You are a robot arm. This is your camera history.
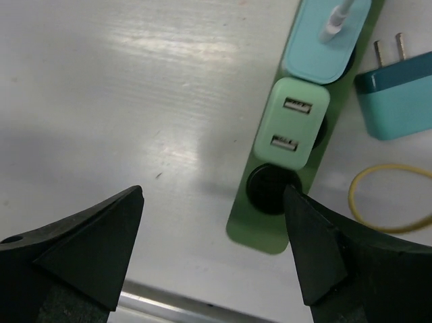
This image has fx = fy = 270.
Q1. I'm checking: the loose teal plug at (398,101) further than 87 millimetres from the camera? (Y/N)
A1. Y

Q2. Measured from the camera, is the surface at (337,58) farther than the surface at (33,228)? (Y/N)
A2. N

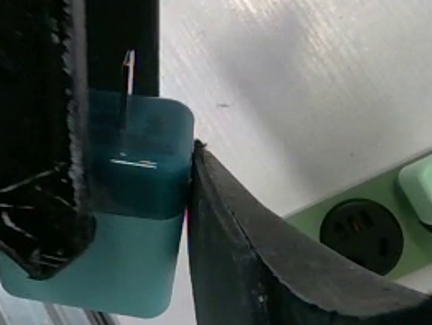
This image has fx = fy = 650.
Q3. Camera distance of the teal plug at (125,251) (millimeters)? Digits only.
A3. 132

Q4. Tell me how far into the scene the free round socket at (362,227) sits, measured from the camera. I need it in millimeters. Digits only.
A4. 318

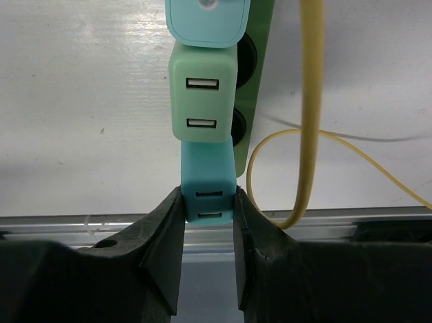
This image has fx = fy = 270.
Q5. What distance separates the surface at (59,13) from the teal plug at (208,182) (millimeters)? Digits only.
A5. 131

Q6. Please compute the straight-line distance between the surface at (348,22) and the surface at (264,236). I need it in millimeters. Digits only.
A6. 142

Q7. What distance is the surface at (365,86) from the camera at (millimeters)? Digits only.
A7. 185

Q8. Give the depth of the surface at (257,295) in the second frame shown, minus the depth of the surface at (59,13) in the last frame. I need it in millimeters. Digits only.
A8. -79

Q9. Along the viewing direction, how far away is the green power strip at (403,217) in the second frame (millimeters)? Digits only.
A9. 319

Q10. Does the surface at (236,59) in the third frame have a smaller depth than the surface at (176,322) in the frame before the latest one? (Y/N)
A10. Y

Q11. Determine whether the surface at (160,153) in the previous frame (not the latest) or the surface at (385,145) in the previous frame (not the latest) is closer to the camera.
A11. surface at (160,153) in the previous frame (not the latest)

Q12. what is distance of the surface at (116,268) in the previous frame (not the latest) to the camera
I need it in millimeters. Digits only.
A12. 135

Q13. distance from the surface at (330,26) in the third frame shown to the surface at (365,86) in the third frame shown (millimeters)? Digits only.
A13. 53

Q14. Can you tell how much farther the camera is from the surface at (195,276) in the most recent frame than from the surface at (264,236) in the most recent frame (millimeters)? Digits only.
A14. 311

